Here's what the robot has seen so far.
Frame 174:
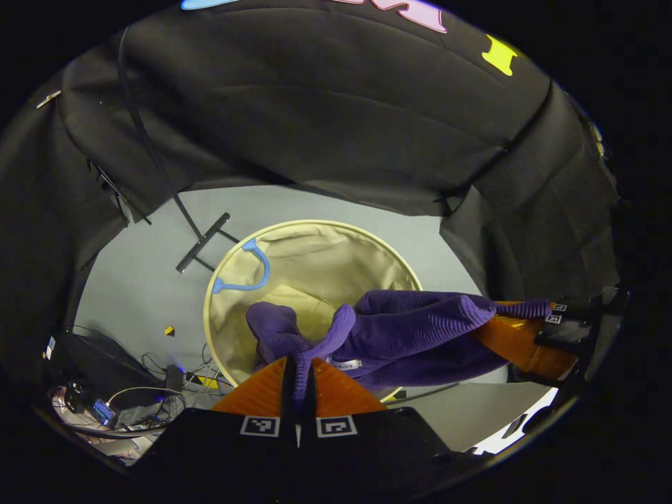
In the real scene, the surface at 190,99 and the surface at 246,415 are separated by 29.1 in, point to point.
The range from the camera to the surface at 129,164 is 18.2 in.
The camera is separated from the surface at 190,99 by 15.0 in.
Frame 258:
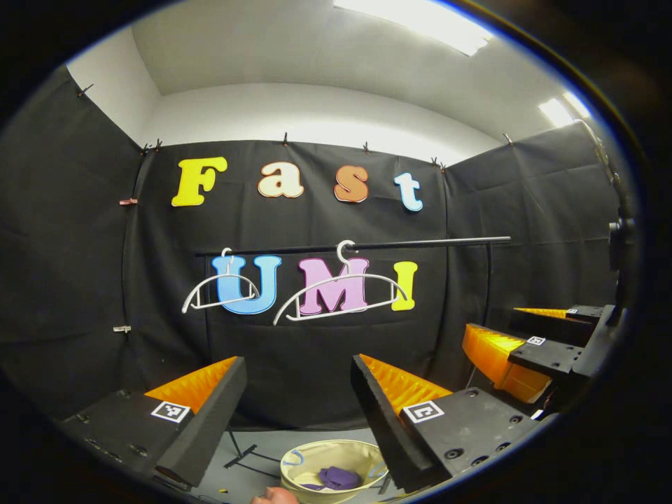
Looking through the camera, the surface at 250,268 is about 39.4 in away.
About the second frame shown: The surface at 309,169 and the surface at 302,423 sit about 65.3 in from each other.
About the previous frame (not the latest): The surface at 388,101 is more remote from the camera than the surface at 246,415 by 14.3 in.
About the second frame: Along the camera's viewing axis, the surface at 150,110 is 40.7 in out.
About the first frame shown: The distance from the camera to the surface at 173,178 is 25.2 in.
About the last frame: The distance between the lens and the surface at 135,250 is 31.6 in.
